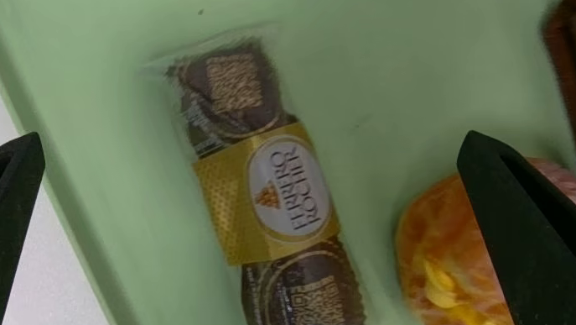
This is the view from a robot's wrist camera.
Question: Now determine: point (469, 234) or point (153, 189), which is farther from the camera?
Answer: Point (153, 189) is the more distant one.

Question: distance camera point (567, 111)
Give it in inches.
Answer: About 9.4 inches.

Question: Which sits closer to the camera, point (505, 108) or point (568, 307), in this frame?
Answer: Going with point (568, 307).

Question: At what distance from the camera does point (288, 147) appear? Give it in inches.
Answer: About 7.5 inches.

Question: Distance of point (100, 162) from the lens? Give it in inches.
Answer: Somewhere near 8.5 inches.

